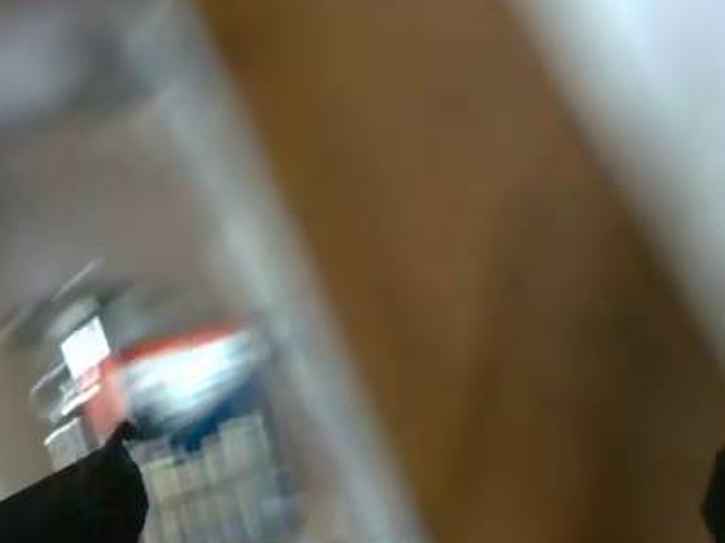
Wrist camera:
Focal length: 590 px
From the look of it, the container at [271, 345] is 0.37 m from the camera.
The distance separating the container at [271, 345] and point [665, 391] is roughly 0.30 m.
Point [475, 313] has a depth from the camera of 0.41 m.
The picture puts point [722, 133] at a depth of 0.34 m.
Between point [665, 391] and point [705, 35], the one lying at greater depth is point [665, 391].
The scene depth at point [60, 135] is 0.36 m.
